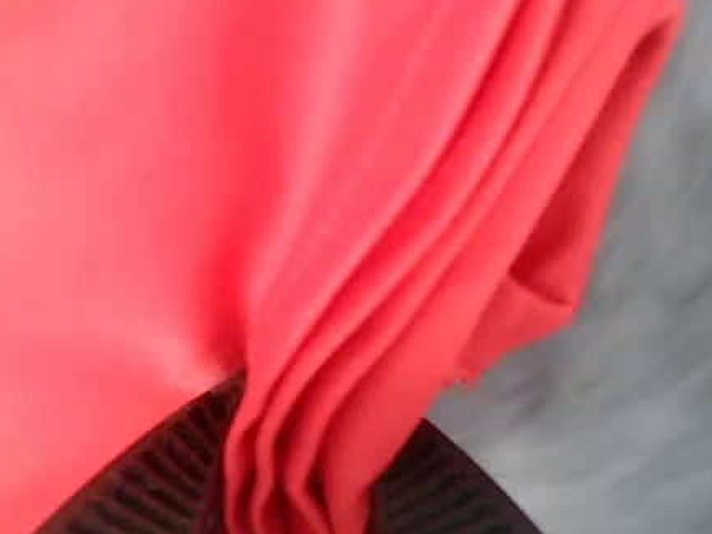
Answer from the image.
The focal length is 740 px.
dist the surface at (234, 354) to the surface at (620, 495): 3.3 inches.
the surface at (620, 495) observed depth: 5.9 inches.
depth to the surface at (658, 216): 5.1 inches.
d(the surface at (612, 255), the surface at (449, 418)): 1.7 inches.
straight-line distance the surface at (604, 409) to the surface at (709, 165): 1.9 inches.
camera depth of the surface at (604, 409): 5.6 inches.
